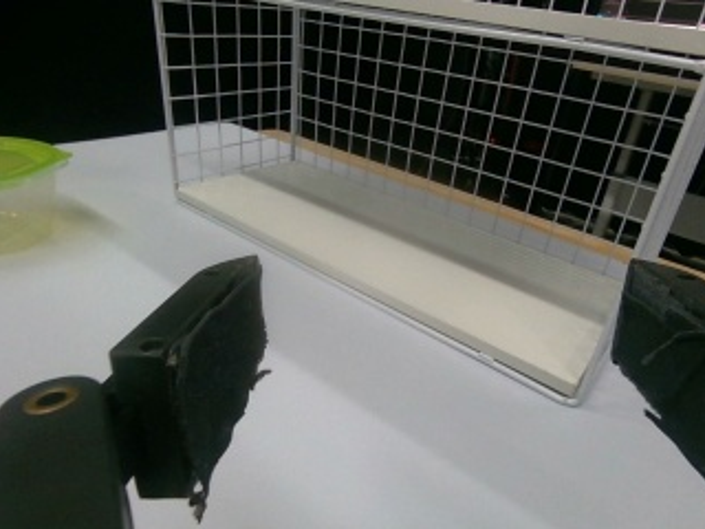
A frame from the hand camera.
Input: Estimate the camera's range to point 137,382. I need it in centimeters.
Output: 6.9 centimeters.
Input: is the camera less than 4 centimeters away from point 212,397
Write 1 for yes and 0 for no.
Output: 0
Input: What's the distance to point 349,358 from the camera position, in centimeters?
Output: I'd say 29.7 centimeters.
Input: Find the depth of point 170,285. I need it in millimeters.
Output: The camera is 352 millimeters from point 170,285.
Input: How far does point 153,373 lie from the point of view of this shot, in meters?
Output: The depth is 0.068 meters.
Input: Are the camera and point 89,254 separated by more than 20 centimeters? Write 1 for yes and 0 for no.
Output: 1
